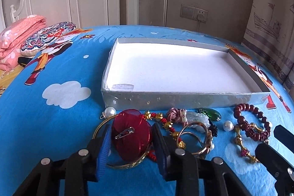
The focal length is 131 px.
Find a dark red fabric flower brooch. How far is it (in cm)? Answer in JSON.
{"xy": [132, 136], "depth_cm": 10.7}
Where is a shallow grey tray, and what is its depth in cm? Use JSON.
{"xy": [175, 98], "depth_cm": 14.3}
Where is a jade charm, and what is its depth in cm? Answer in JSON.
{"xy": [198, 118], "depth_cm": 13.3}
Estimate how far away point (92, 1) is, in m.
0.69
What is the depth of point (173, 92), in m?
0.14
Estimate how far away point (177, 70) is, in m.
0.22
